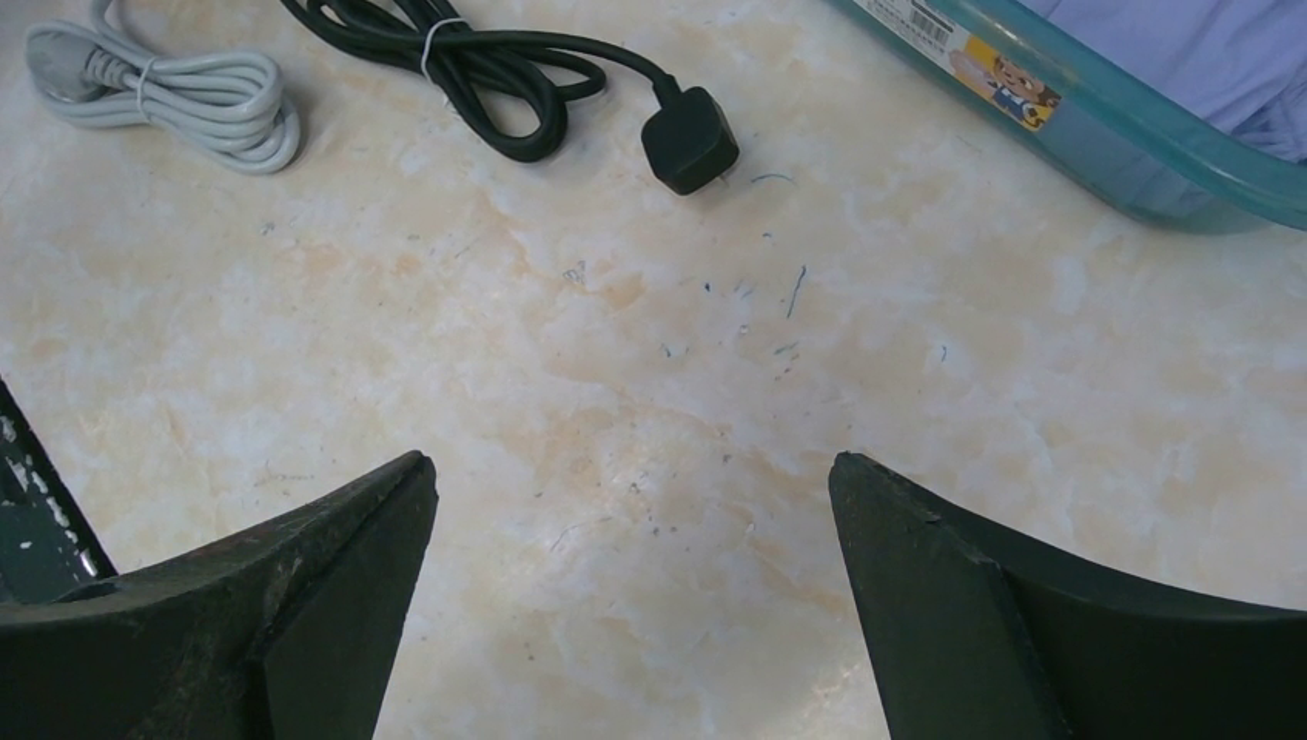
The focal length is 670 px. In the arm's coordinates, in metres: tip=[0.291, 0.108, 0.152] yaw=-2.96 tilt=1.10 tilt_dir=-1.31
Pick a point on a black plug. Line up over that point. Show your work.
Black plug: at (692, 147)
Going straight down, the gripper lands at: (692, 495)
Error right in the picture ~ 0.005 m
Error up in the picture ~ 0.137 m
Picture right, in the arm's axes = (cos(yaw), sin(yaw)) = (cos(-2.96), sin(-2.96)) = (-0.984, -0.181)
Picture up, in the arm's axes = (-sin(yaw), cos(yaw)) = (0.181, -0.984)
Move = error right * picture right + error up * picture up = 0.005 * (-0.984, -0.181) + 0.137 * (0.181, -0.984) = (0.020, -0.136) m
New position = tip + move = (0.291, 0.108) + (0.020, -0.136) = (0.311, -0.028) m
Distance to move = sqrt(0.020**2 + (-0.136)**2) = 0.137 m
Lined up to begin with (within 0.02 m)? 0.137 >= 0.02, so no
